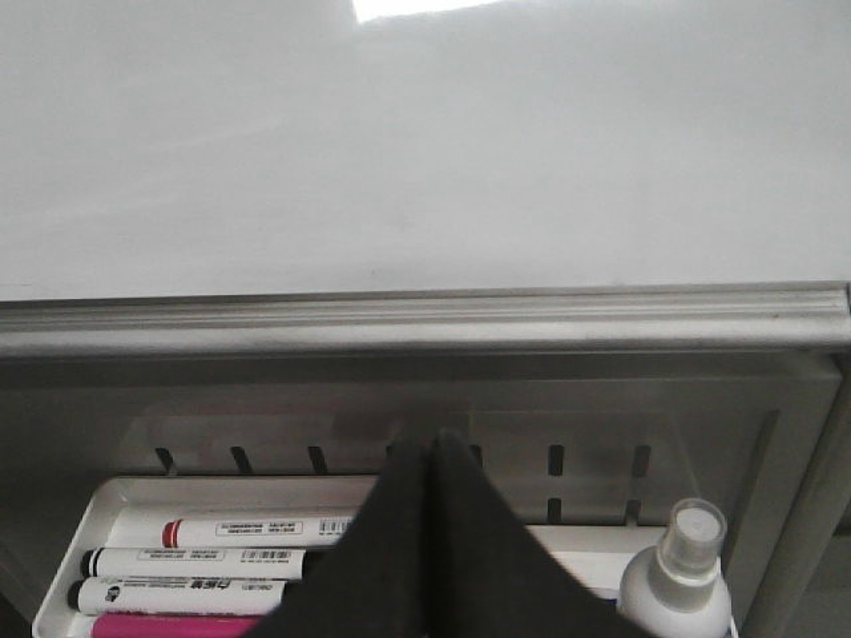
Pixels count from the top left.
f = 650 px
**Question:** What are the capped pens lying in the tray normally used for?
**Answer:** They are markers, normally used for writing on a whiteboard.

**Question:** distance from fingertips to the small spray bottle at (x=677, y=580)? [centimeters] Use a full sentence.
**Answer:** The gap between the jaw tips and the small spray bottle at (x=677, y=580) is about 18.6 centimetres.

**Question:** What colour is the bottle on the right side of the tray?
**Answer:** The bottle is white with a clear cap.

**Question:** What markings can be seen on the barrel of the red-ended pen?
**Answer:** Small printed text and a barcode.

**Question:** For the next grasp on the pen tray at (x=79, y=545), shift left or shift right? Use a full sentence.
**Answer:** Relative to my fingers, the pen tray at (x=79, y=545) is on my left.

